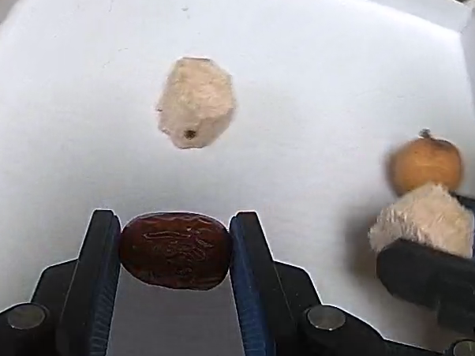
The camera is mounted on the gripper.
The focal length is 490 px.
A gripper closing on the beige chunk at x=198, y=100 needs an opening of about 2.5cm.
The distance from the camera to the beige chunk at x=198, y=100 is 16.4cm.
